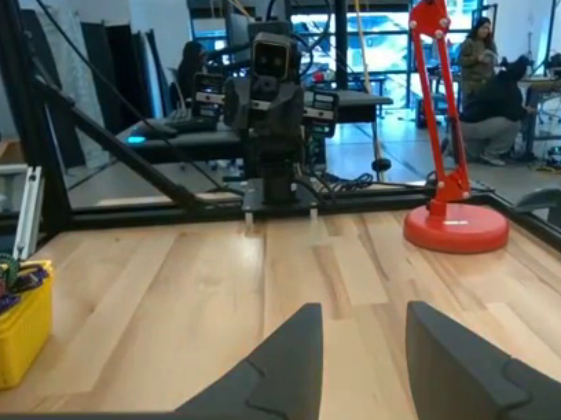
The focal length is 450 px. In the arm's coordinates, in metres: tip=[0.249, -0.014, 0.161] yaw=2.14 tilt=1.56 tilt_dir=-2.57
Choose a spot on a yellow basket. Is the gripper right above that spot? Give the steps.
Yellow basket: at (0, 342)
Going straight down, the gripper lands: below the image
Offset right in the image ≈ -0.263 m
Offset up in the image ≈ 0.191 m
Image right, in the arm's axes = (cos(yaw), sin(yaw)) = (cos(2.14), sin(2.14)) = (-0.539, 0.842)
Image up, in the arm's axes = (-sin(yaw), cos(yaw)) = (-0.842, -0.539)
Move = offset right * image right + offset up * image up = -0.263 * (-0.539, 0.842) + 0.191 * (-0.842, -0.539) = (-0.019, -0.324) m
New position = tip + move = (0.249, -0.014) + (-0.019, -0.324) = (0.230, -0.338) m
Distance to move = sqrt((-0.019)^2 + (-0.324)^2) = 0.325 m
Lined up (within 0.02 m)? 0.325 >= 0.02, so no
